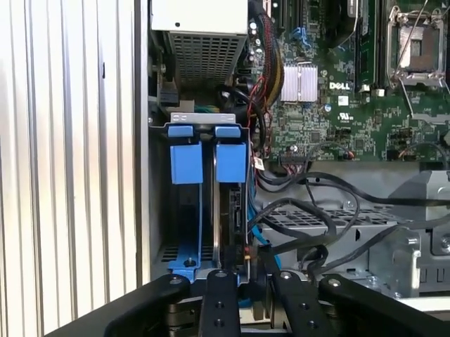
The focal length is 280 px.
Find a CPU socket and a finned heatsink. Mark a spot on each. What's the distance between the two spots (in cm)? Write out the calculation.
CPU socket: pixel (418, 46), depth: about 34.9 cm
Finned heatsink: pixel (299, 83), depth: about 32.9 cm
Difference in the image plane: about 16.6 cm
Depth difference = 34.9 - 32.9 = 2.0 cm
Total distance = sqrt(difference in the image plane^2 + depth difference^2) = sqrt(16.6^2 + 2.0^2) = 16.7 cm
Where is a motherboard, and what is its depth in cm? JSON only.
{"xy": [331, 105], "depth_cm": 34.0}
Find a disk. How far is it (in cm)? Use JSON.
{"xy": [230, 162], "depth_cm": 19.2}
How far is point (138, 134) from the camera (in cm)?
17.4
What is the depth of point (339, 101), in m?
0.341
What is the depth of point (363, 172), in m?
0.362
